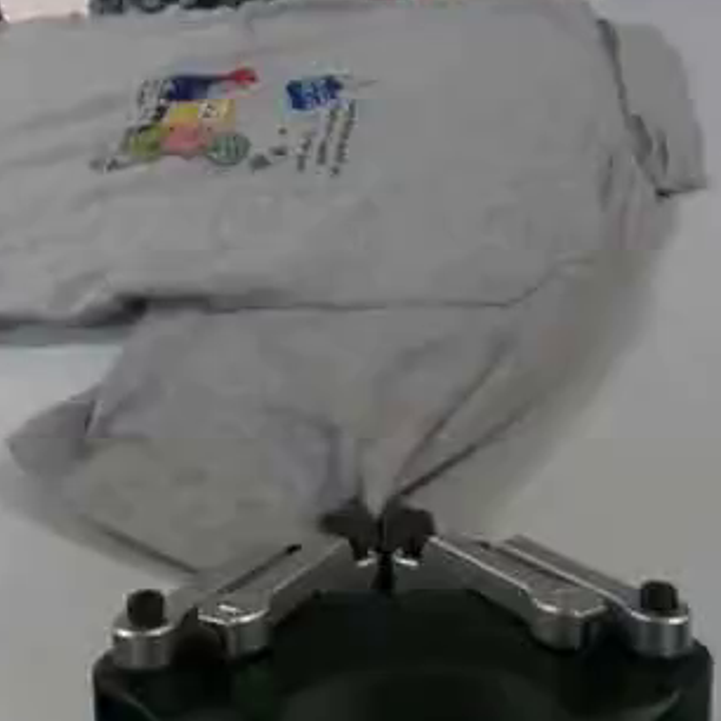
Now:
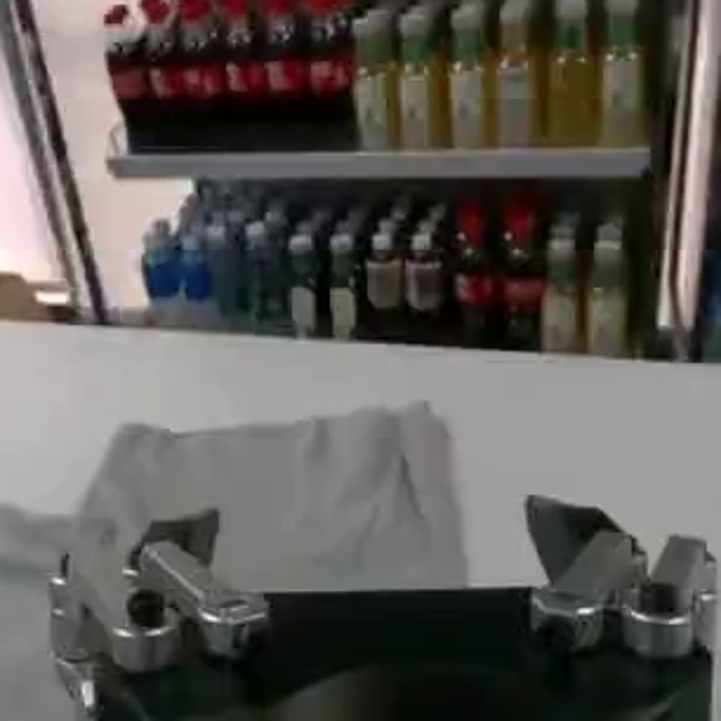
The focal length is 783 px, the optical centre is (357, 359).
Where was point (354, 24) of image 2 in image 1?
out of view
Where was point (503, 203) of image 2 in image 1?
out of view
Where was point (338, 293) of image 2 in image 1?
hidden
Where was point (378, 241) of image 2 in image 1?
hidden
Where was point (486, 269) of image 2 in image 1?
hidden
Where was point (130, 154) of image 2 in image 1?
out of view
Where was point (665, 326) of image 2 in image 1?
hidden
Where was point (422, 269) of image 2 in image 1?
hidden
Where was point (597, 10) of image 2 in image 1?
out of view
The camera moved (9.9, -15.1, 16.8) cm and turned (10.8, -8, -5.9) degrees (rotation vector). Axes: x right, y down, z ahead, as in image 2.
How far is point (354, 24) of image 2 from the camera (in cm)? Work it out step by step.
In image 1: out of view, so can't triangulate
Depth by eye ≈ 116.0 cm
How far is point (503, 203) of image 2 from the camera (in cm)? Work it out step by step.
In image 1: out of view, so can't triangulate
Depth by eye ≈ 129.3 cm
